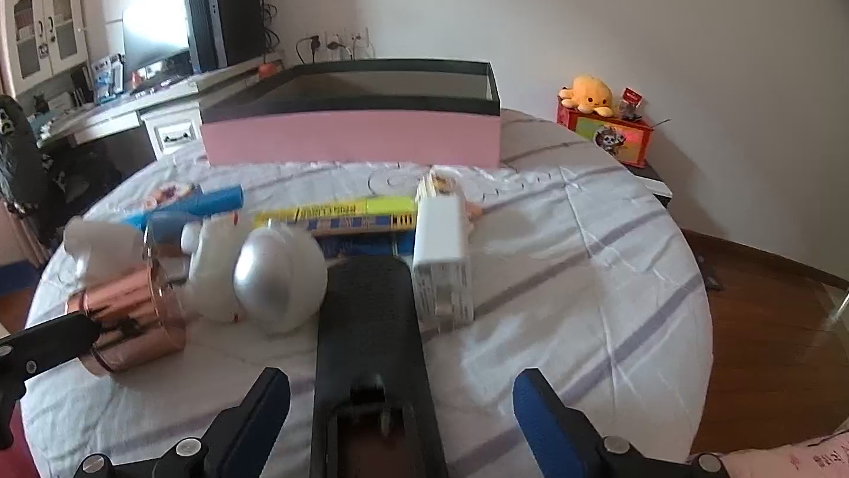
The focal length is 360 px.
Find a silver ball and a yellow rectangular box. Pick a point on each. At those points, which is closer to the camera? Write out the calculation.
Silver ball: at (280, 275), depth ≈ 13.9 cm
Yellow rectangular box: at (342, 217), depth ≈ 19.9 cm
Compare the depths: 13.9 < 19.9
Answer: silver ball
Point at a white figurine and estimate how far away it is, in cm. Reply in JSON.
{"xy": [212, 260], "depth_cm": 13.9}
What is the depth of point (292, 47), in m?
1.198
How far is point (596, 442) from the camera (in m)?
0.068
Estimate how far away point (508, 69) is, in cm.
111.2
